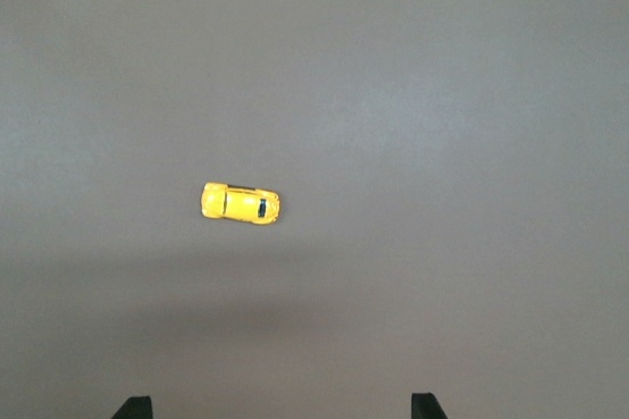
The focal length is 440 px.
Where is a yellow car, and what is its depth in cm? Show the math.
Position in the image: (238, 204)
Endpoints: (201, 199), (281, 209)
Span in the image = sqrt((281 - 201)^2 + (209 - 199)^2) = 81 px
True span: about 10.5 cm
Depth = focal length * true span / span in the image = 440 * 10.5 / 81 = 57.0 cm
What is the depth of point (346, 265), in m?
0.62
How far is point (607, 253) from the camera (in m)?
0.60
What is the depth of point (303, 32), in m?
0.57
